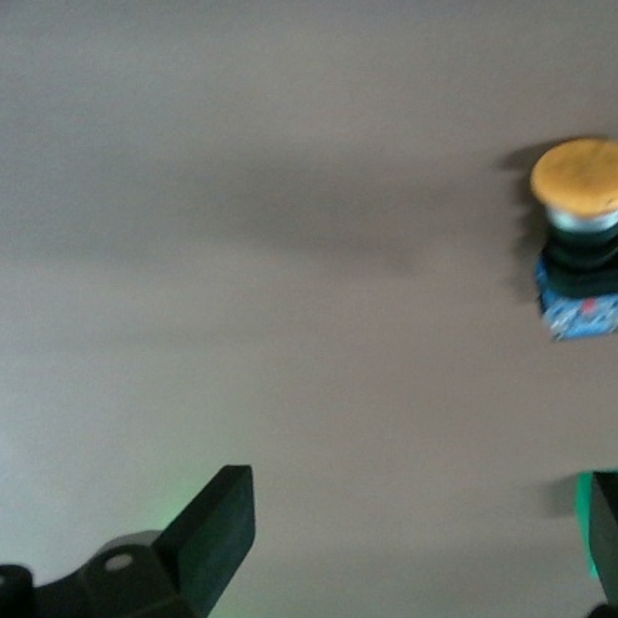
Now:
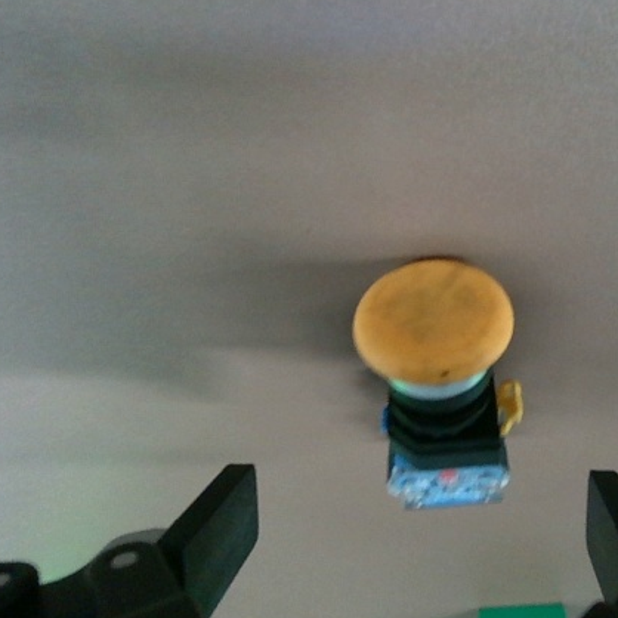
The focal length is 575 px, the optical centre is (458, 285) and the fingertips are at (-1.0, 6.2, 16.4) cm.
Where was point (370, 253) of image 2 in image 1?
[536, 136]
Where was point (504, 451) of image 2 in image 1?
out of view
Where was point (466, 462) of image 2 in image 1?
[604, 291]
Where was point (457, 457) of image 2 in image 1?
[598, 287]
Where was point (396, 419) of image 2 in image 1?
[553, 258]
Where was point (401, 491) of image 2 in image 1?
[551, 324]
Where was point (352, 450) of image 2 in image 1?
[502, 310]
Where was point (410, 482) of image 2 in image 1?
[559, 314]
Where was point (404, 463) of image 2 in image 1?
[556, 296]
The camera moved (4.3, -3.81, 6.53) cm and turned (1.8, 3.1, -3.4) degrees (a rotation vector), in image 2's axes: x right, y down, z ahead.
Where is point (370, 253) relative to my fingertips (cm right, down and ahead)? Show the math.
Match in image 1: (536, 136)
Lens distortion: small
Without the rotation = (536, 136) rotated by (-1.8, -3.1, 3.4) degrees = (512, 160)
Parallax in x = 512 - 370 = 142 px
Pixels from centre = 512 - 458 = 54 px
Depth = (focal length · move right - pixels from centre · move ahead) / parallax = (575 · 4.3 - 54 · 6.53) / 142 = (2472.5 - 352.62) / 142 = 2119.88 / 142 = 14.9 cm
Right of the camera = (x - centre x) · depth / focal length = (370 - 458) · 14.9 / 575 = -2.3 cm
Down from the camera = (y - centre y) · depth / focal length = (253 - 285) · 14.9 / 575 = -0.8 cm
From the fingertips = (right, down, depth) - fingertips = (-2.3, -0.8, 14.9) - (-1.0, 6.2, 16.4) = (-1.3, -7.0, -1.5) cm
Between the fingers? no
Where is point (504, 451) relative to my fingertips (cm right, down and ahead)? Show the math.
Match in image 1: out of view, so can't triangulate
Depth by eye ≈ 16.5 cm
Right of the camera = (x - centre x) · depth / focal length = (504 - 458) · 16.5 / 575 = 1.3 cm
Down from the camera = (y - centre y) · depth / focal length = (451 - 285) · 16.5 / 575 = 4.8 cm
From the fingertips = (right, down, depth) - fingertips = (1.3, 4.8, 16.5) - (-1.0, 6.2, 16.4) = (2.3, -1.4, 0.1) cm
Between the fingers? maybe
